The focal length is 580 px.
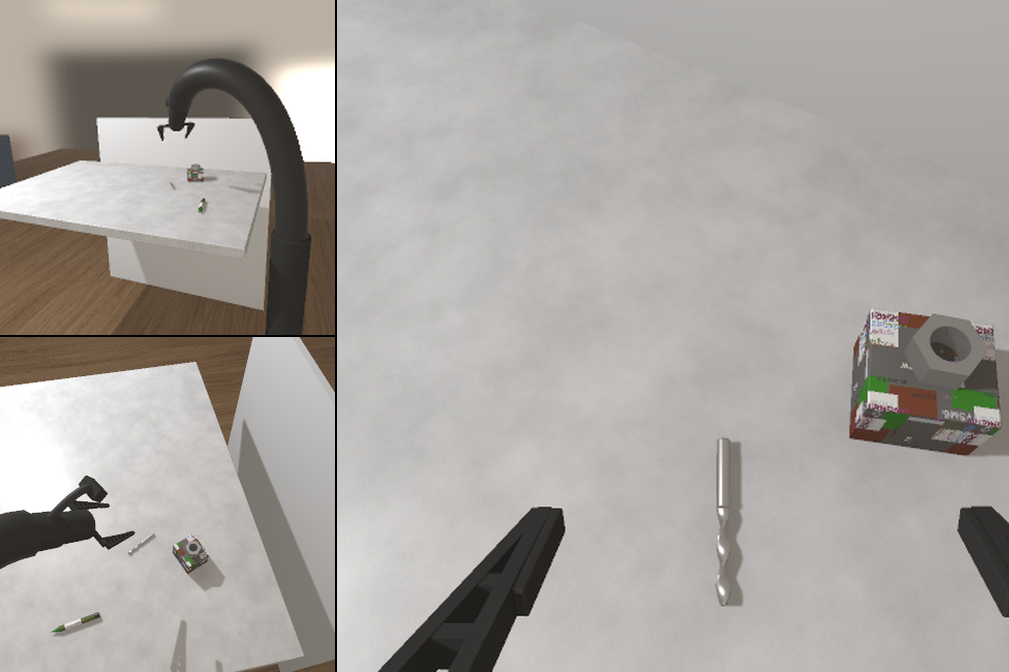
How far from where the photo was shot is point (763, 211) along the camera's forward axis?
1.329 feet

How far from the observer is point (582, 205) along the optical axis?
0.417 m

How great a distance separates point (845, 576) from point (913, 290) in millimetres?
184

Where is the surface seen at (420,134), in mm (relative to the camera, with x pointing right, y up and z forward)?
(-188, 151, 460)

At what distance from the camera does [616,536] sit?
1.000 ft

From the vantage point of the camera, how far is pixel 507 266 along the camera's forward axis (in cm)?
39.4

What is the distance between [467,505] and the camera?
31.9 centimetres

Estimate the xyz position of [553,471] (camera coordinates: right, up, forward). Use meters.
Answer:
(-0.064, -0.074, 0.324)

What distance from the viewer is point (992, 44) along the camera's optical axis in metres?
0.521

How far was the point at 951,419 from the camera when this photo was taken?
10.81 inches

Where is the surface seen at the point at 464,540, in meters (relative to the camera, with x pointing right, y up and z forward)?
(-0.105, -0.105, 0.310)

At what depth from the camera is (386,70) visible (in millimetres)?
499

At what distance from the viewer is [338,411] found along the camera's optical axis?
0.351 m

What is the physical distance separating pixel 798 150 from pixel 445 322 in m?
0.275
